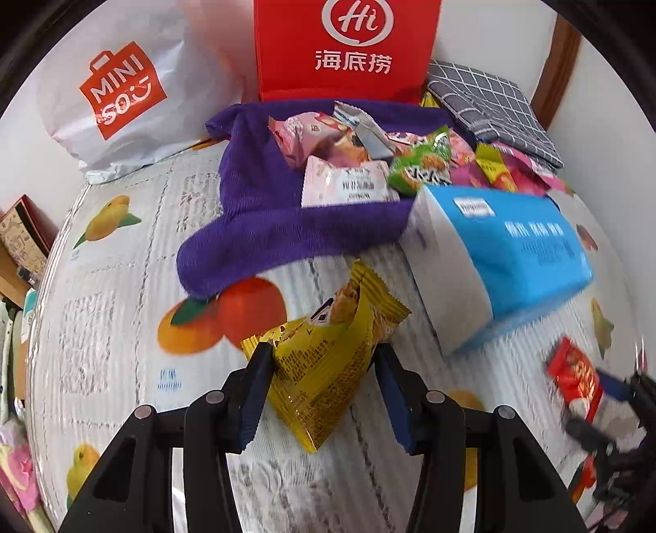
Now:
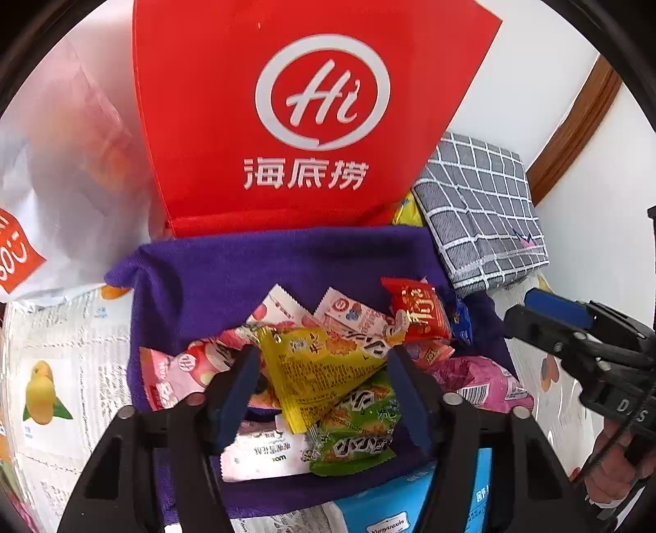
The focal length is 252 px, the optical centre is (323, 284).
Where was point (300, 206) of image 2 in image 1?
[352, 86]
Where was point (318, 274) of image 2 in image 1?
hidden
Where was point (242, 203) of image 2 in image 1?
[314, 82]
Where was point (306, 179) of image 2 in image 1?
[354, 65]
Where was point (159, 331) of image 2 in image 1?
[253, 142]
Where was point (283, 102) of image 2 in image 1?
[336, 19]
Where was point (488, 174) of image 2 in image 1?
[490, 92]
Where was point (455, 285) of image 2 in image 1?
[474, 135]
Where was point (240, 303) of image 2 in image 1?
hidden
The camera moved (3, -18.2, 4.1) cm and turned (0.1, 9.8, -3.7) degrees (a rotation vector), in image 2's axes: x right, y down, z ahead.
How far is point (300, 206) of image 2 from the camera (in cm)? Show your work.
Match in image 1: (352, 86)
Lens distortion: too large to triangulate
Depth ≈ 20.6 cm
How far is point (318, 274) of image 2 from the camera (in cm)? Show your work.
Match in image 1: hidden, so can't triangulate
Depth ≈ 23.3 cm
